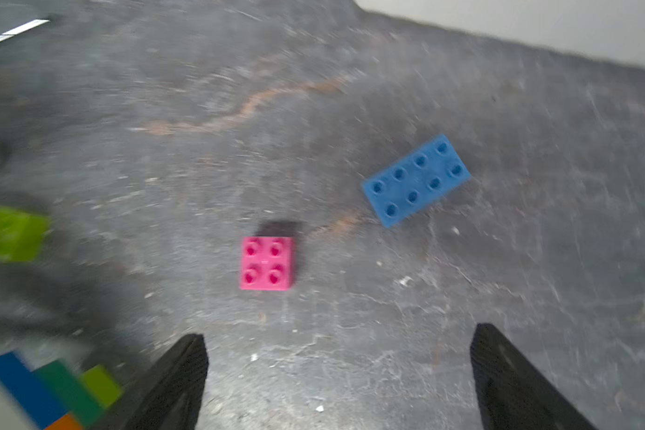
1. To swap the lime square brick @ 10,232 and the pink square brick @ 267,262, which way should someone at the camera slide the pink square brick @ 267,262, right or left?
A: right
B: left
B: left
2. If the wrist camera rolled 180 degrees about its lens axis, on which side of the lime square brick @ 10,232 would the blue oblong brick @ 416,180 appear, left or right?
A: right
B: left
B: left
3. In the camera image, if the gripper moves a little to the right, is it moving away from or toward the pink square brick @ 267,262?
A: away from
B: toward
A: away from
